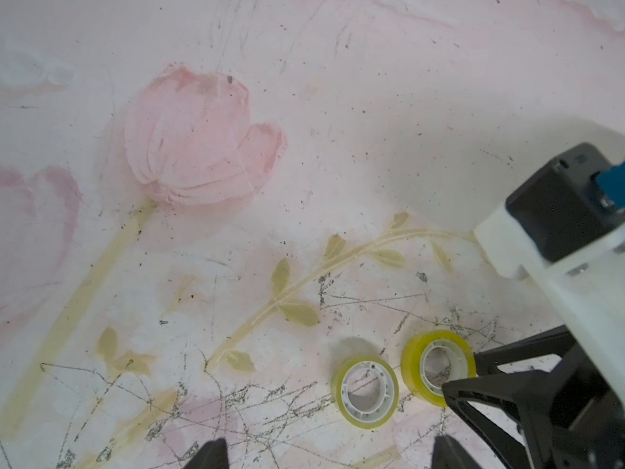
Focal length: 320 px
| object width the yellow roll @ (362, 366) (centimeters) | 4.3 |
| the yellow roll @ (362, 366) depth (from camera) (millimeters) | 211 |
